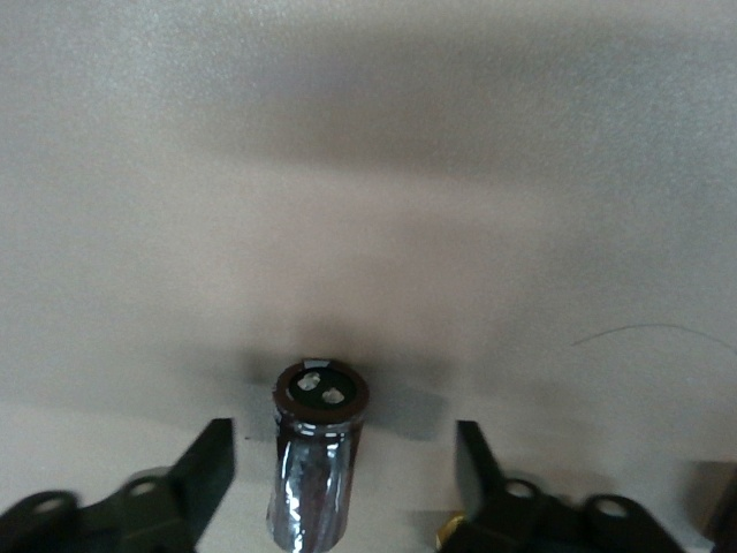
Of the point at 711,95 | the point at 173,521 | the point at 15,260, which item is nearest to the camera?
the point at 173,521

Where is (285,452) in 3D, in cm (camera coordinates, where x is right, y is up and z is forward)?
(-2.6, -5.1, 13.3)

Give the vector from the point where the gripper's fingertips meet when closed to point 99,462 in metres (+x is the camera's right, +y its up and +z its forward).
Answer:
(-0.098, -0.009, 0.011)

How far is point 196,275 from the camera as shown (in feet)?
0.458

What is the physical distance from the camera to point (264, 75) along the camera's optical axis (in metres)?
0.115

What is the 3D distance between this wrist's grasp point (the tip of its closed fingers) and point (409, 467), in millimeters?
26

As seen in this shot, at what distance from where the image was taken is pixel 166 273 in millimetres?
140

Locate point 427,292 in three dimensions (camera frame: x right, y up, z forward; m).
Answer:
(0.017, -0.003, 0.139)

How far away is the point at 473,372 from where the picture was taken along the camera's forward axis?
15.0cm

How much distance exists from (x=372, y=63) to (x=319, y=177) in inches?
1.29

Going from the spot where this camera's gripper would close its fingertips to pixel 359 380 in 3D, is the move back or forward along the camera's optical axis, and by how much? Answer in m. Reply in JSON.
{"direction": "back", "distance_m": 0.021}

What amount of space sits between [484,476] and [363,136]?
96mm

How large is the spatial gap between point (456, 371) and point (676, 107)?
3.84 inches

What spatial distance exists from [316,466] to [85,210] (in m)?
0.102

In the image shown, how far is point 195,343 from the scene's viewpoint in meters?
0.150

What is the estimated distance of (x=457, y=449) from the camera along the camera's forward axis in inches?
5.84

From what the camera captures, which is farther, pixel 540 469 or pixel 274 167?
pixel 540 469

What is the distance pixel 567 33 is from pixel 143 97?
110mm

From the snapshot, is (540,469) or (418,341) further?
(540,469)

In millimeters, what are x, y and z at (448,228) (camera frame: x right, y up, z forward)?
(22, 15, 130)

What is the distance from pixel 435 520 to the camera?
18.0 cm

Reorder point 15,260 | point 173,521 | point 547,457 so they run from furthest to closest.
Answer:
point 547,457
point 15,260
point 173,521

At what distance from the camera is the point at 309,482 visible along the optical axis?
0.437 feet

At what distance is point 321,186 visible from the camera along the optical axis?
12.6 cm

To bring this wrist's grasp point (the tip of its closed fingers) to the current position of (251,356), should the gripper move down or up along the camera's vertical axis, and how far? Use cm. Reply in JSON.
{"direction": "up", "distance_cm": 3.7}

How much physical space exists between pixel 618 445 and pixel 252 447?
5.31 inches

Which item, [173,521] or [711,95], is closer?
[173,521]
